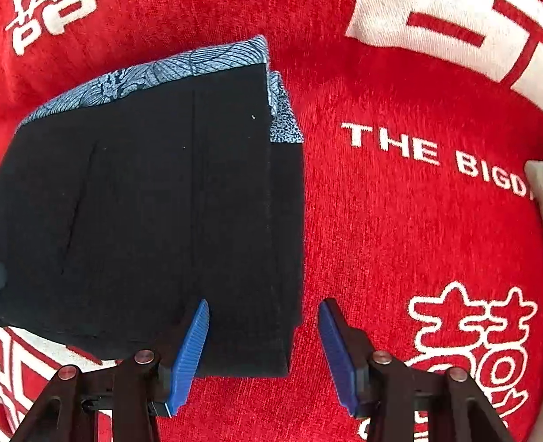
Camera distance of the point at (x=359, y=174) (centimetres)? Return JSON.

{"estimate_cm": 19.9}

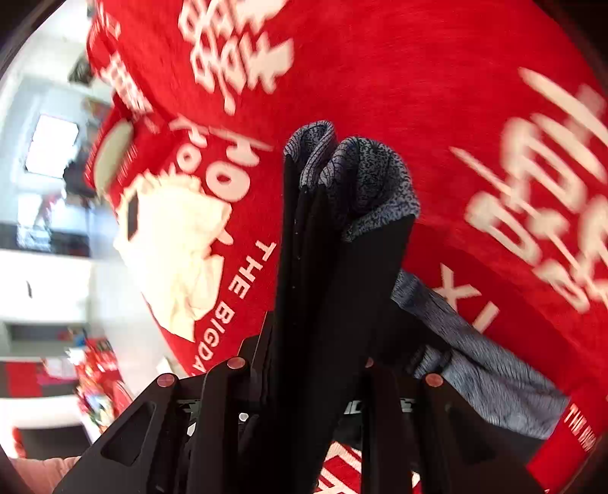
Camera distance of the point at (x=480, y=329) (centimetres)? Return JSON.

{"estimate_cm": 22.6}

